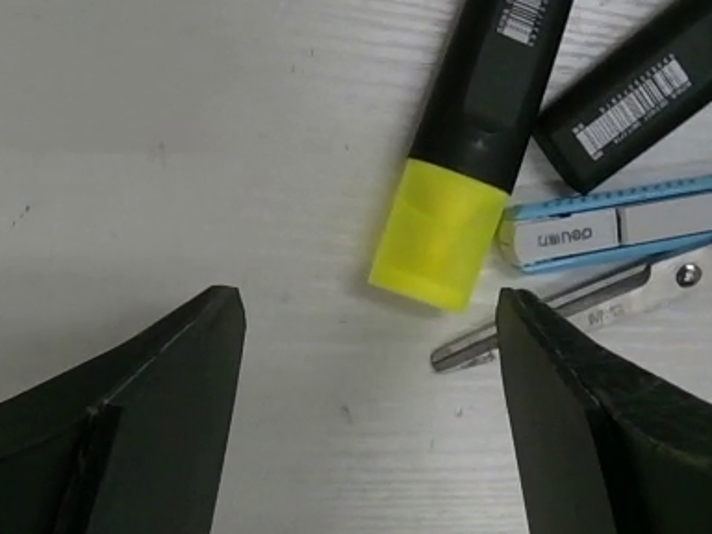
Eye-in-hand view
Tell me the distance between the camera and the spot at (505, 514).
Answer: about 19.9 cm
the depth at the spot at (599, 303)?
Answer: about 18.8 cm
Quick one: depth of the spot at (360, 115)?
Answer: about 18.2 cm
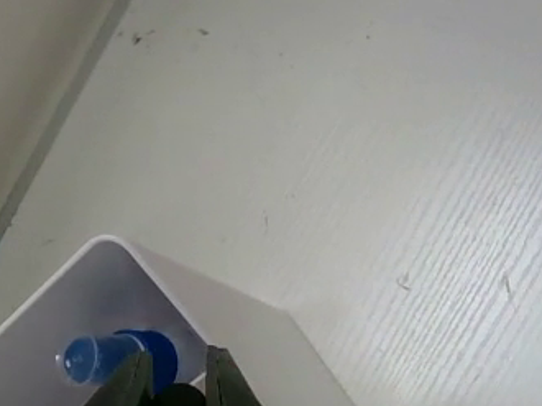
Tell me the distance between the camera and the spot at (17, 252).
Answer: about 38.8 cm
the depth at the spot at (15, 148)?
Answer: about 40.8 cm
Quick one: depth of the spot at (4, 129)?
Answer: about 39.6 cm
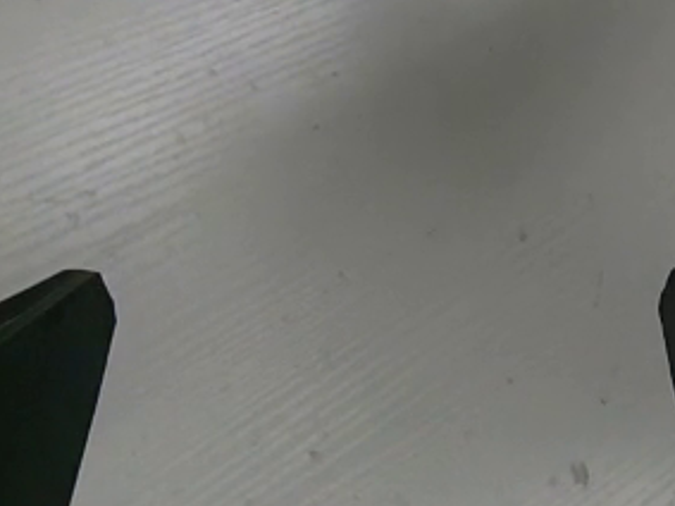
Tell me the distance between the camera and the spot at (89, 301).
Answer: about 14.7 cm
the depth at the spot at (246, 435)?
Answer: about 29.3 cm
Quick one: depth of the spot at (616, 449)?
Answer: about 32.1 cm
